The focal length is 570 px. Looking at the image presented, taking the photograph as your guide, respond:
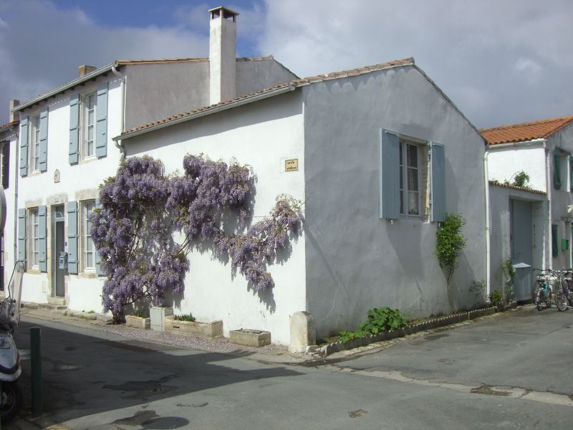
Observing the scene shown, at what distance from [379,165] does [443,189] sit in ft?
7.54

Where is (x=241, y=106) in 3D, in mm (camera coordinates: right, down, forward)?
(-831, -2015, 10539)

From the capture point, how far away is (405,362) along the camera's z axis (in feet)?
27.7

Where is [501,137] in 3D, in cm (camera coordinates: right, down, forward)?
(680, -246, 1798)

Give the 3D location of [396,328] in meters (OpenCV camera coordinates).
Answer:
(1.99, 2.05, 10.25)

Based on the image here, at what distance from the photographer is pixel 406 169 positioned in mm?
11867

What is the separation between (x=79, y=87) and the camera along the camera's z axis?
15.1 m

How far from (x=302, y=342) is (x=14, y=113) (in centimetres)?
1420

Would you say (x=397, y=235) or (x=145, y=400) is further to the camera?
(x=397, y=235)

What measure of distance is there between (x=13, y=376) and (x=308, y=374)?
3727mm

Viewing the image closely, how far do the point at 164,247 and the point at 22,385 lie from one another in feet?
16.8

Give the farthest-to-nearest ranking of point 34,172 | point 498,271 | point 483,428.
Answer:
point 34,172 > point 498,271 > point 483,428

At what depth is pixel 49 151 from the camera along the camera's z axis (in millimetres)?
16375

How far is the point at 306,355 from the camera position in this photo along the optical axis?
892 centimetres

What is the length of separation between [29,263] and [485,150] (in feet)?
44.6

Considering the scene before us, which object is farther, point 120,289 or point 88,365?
point 120,289

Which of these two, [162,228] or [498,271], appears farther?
[498,271]

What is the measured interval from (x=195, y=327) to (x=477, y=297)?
6.81 metres

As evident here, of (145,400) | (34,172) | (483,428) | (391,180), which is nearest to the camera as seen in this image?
(483,428)

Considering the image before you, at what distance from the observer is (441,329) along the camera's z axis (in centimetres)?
1136

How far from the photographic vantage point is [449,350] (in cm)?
930

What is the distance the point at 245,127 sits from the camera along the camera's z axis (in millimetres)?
10453

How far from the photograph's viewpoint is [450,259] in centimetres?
1227
